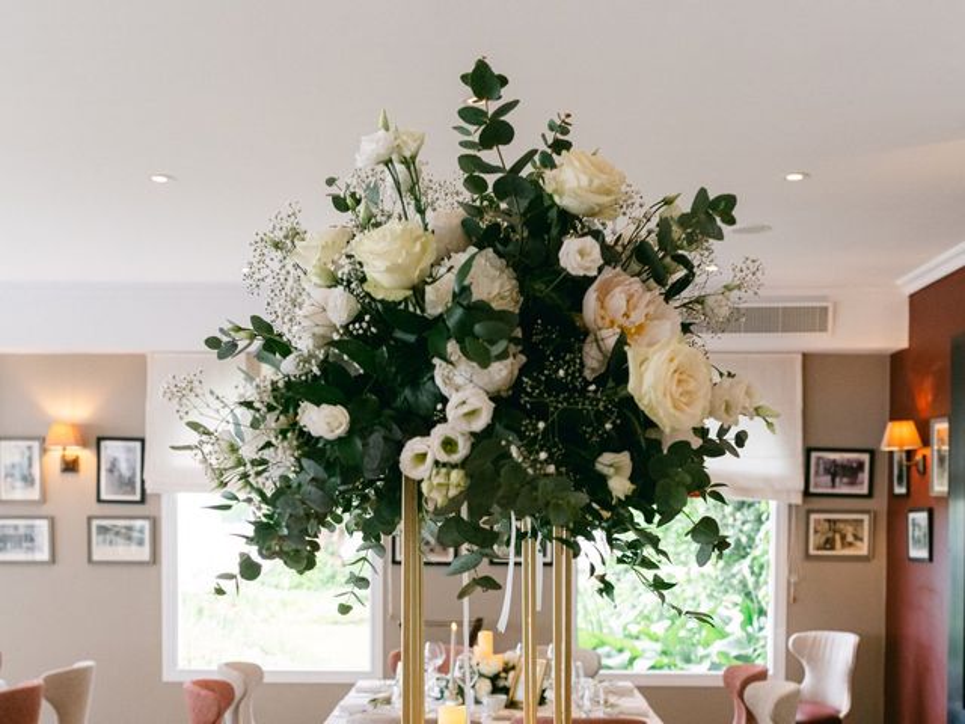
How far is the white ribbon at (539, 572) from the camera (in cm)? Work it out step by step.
Edge pixels: (539, 543), (539, 610)
Actual span ≈ 9.2 cm
Span in pixels = 610 − 543 = 67 px
Focal length ≈ 1090 px
Distance = focal length × actual span / span in pixels = 1090 × 9.2 / 67 = 149.7 cm
